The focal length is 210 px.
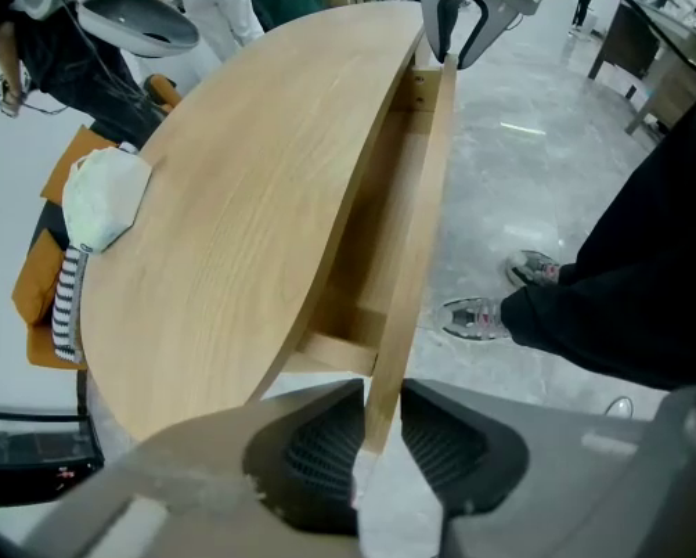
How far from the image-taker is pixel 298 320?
10.3cm

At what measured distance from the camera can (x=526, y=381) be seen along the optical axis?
391 mm

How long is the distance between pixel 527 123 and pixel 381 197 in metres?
1.00

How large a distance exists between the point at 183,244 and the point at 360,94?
0.19 m

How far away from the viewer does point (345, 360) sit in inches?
4.97

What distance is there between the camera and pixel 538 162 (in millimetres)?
519

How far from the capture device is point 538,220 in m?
0.48

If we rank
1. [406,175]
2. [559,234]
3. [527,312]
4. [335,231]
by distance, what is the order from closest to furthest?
[335,231]
[406,175]
[527,312]
[559,234]

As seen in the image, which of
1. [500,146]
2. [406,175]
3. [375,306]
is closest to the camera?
[375,306]

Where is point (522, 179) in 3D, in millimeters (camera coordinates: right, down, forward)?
(587, -346, 524)

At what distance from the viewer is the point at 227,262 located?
12.4 cm

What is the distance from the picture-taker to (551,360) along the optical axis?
381 millimetres

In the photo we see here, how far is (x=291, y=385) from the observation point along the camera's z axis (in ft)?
1.85

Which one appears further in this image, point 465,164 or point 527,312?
point 465,164

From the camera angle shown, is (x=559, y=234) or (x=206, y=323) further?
(x=559, y=234)

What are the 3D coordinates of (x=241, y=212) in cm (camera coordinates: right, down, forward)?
(-7.3, -4.4, 13.3)

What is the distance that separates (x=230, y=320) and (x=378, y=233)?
0.14m

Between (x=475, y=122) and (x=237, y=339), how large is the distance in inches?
40.68

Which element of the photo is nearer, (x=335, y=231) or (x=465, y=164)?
(x=335, y=231)

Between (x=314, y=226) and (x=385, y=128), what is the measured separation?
0.22 meters

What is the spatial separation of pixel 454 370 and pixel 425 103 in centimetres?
55.4

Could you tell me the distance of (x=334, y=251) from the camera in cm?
11.7

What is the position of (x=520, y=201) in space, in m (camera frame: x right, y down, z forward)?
(0.548, -0.252, 0.510)
